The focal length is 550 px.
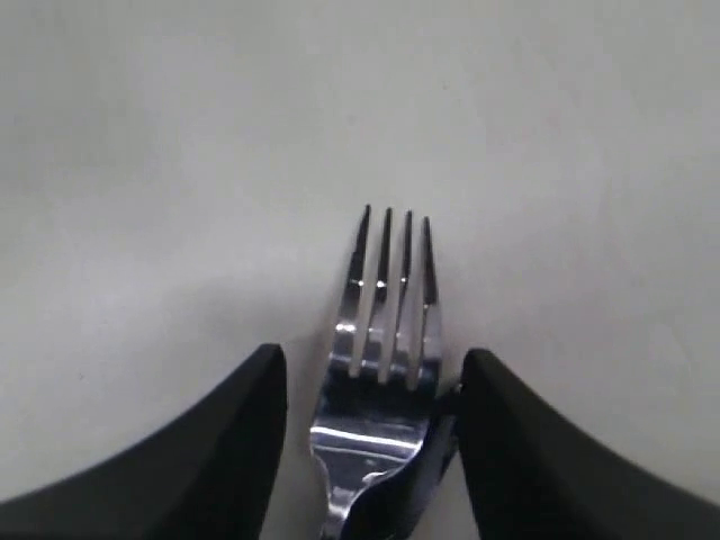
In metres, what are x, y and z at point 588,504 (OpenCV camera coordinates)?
(0.026, 0.029, 0.063)

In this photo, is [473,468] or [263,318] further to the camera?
[263,318]

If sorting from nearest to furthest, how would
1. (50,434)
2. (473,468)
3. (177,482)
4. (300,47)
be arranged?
(177,482), (473,468), (50,434), (300,47)

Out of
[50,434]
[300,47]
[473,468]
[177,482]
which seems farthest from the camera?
[300,47]

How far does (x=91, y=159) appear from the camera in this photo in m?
0.14

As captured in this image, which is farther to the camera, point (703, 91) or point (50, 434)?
point (703, 91)

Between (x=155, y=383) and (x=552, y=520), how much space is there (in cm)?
9.8

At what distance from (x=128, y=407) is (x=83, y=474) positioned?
6.9cm

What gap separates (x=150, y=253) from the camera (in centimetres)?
13.7

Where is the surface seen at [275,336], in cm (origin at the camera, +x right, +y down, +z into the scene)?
(-2.1, 2.3, 14.0)

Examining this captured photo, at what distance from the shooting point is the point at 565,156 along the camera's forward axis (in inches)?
6.35

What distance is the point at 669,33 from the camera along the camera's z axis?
6.80 inches

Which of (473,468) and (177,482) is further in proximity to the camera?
(473,468)

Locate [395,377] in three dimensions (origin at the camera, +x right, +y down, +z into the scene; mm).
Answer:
(9, 31, 131)

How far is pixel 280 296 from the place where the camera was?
14.2 cm

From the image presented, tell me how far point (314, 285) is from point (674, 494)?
0.09 metres

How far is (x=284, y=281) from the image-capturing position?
0.14 meters

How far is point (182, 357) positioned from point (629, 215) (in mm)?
129

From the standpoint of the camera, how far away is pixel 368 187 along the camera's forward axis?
0.15 meters

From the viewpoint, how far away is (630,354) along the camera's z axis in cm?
15.7

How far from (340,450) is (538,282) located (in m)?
0.07

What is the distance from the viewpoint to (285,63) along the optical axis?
0.15 m

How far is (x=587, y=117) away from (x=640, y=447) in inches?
3.71
